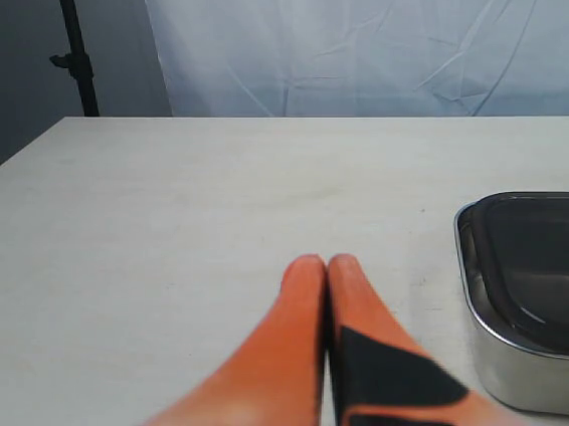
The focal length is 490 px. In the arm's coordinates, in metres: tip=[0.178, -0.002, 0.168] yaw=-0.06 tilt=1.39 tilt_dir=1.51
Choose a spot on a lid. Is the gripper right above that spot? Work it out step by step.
Lid: pixel (561, 254)
Where the gripper would land: below the image
Offset right in the image ≈ 0.154 m
Offset up in the image ≈ 0.155 m
Image right, in the arm's axes = (cos(yaw), sin(yaw)) = (cos(-0.06), sin(-0.06)) = (0.998, -0.060)
Image up, in the arm's axes = (-sin(yaw), cos(yaw)) = (0.060, 0.998)
Move = offset right × image right + offset up × image up = 0.154 × (0.998, -0.060) + 0.155 × (0.060, 0.998) = (0.163, 0.145) m
Target = tip + move = (0.178, -0.002) + (0.163, 0.145) = (0.341, 0.143) m
Distance to move = √(0.163² + 0.145²) = 0.218 m
Lined up (within 0.02 m)? 0.218 ≥ 0.02, so no
